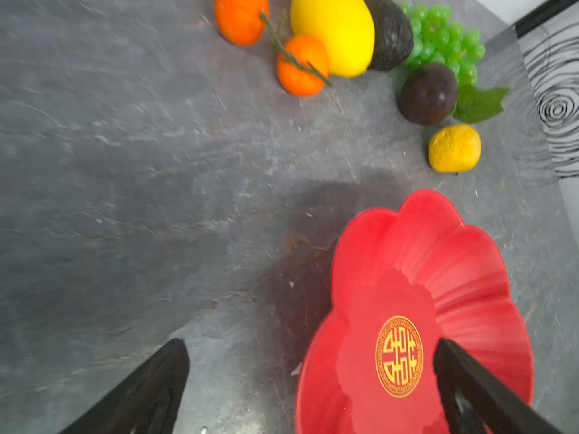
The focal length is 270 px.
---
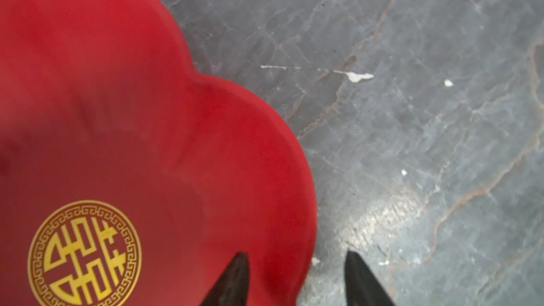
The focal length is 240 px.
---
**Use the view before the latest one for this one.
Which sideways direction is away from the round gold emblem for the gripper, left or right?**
left

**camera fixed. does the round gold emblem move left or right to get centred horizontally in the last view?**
right

